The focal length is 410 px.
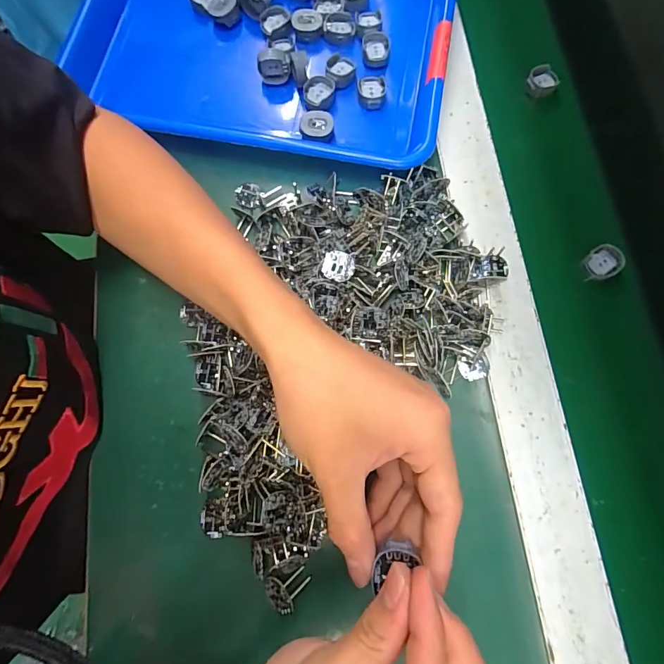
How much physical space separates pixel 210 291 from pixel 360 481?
0.130 metres

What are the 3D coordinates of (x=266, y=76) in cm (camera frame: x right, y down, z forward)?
(-5.8, -23.2, 35.9)

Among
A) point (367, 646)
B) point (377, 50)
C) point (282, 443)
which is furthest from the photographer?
point (377, 50)

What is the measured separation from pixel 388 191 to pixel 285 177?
0.320ft

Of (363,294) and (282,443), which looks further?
(363,294)

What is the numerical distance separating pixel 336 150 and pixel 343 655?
12.34 inches

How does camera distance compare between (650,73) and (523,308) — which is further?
(650,73)

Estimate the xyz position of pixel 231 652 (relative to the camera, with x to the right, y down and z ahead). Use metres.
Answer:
(-0.063, 0.201, 0.272)

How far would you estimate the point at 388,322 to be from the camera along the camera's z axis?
0.292 metres

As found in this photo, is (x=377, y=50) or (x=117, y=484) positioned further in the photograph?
(x=377, y=50)

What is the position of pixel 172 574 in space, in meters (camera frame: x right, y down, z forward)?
(-0.106, 0.161, 0.286)

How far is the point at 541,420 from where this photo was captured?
299mm

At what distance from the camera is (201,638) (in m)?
0.276

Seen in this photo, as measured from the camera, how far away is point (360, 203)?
0.334 metres

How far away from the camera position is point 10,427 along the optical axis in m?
0.237

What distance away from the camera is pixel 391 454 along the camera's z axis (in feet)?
0.608

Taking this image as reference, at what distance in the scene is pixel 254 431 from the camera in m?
0.273

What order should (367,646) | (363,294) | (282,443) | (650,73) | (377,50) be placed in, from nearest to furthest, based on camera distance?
(367,646), (282,443), (363,294), (377,50), (650,73)

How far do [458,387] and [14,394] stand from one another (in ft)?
0.910

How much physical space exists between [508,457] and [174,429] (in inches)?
9.55

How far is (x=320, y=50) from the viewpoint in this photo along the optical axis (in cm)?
36.9

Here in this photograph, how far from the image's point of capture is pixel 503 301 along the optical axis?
318 mm

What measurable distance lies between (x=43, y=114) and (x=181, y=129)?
0.122 meters
